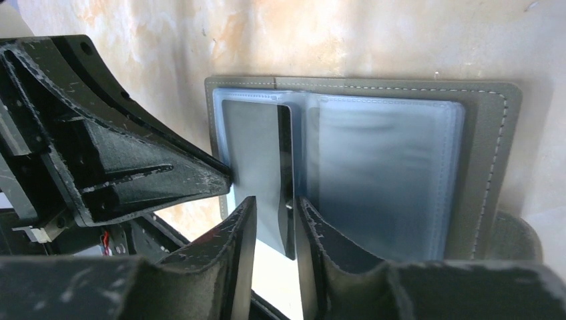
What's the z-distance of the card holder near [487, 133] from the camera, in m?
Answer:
Roughly 0.095 m.
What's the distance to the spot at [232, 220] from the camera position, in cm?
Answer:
Roughly 10.5 cm.
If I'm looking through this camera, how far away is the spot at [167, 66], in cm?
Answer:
Roughly 21.8 cm.
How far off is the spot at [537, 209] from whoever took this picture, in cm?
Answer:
Roughly 9.2 cm.
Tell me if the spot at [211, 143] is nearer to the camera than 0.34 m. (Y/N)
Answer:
Y.
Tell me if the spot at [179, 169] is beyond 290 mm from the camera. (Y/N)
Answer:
N.
